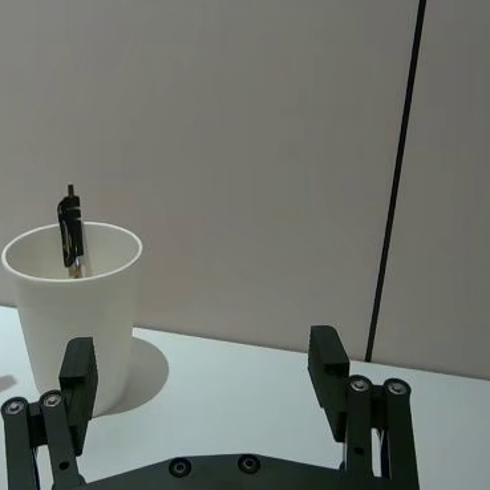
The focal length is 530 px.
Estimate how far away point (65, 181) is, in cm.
42.4
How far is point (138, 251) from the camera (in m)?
0.338
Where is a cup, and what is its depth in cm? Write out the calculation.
Pixel: (63, 308)
Edge pixels: (17, 310), (132, 321)
Span in pixels = sqrt((132 - 17)^2 + (321 - 310)^2) = 116 px
Real span ≈ 7.2 cm
Depth = focal length * real span / span in pixels = 530 * 7.2 / 116 = 32.9 cm
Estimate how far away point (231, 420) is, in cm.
35.1
